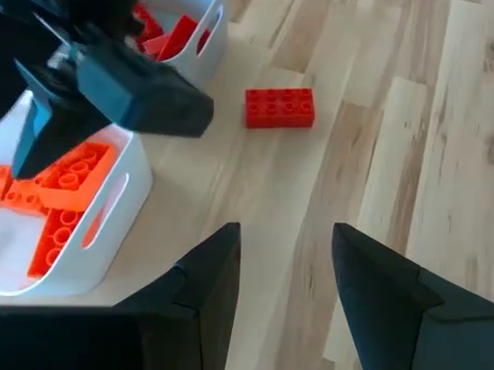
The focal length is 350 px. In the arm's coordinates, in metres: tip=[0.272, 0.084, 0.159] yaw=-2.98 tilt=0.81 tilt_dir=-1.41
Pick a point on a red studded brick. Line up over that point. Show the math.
Red studded brick: pixel (279, 108)
Going straight down, the gripper lands at: (276, 306)
Error right in the image ≈ 0.007 m
Error up in the image ≈ 0.168 m
Image right, in the arm's axes = (cos(yaw), sin(yaw)) = (cos(-2.98), sin(-2.98)) = (-0.987, -0.161)
Image up, in the arm's axes = (-sin(yaw), cos(yaw)) = (0.161, -0.987)
Move = error right * image right + error up * image up = 0.007 * (-0.987, -0.161) + 0.168 * (0.161, -0.987) = (0.020, -0.167) m
Target = tip + move = (0.272, 0.084) + (0.020, -0.167) = (0.292, -0.083) m
Length of the move = sqrt(0.020^2 + (-0.167)^2) = 0.168 m
Lined up to begin with (within 0.02 m)? 0.168 >= 0.02, so no
